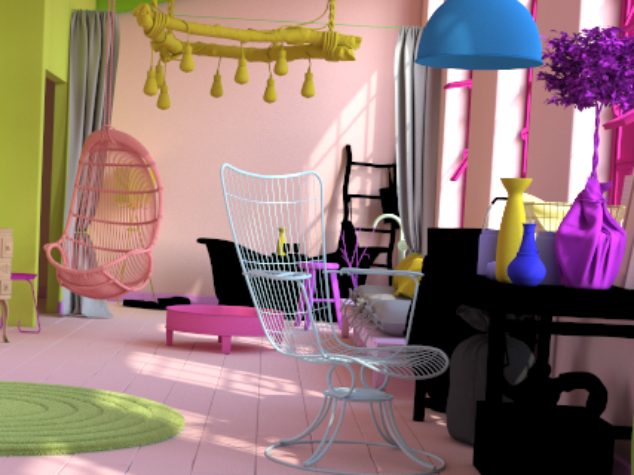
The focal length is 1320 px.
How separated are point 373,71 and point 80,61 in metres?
3.35

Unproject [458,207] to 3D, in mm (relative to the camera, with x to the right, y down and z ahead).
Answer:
(1206, -257, 11669)

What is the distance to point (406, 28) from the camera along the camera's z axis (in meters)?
12.0

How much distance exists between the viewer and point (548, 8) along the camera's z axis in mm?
7474

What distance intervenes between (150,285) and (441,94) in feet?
12.7

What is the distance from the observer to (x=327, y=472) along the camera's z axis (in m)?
5.28

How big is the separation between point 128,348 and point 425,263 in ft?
11.2

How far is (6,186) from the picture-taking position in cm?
1052

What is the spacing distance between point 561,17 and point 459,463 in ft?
8.64

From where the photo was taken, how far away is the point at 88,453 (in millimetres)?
5353

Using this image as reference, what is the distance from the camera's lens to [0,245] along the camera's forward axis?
9.03m

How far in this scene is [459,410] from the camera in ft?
20.2

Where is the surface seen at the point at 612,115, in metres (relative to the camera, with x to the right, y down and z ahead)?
(1.44, -0.60, 6.75)

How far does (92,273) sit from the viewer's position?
971 centimetres

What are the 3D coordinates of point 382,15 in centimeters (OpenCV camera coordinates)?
(65, -228, 1385)

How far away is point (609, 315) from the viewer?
467 centimetres

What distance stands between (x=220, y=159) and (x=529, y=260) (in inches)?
366

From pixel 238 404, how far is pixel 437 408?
1072 mm
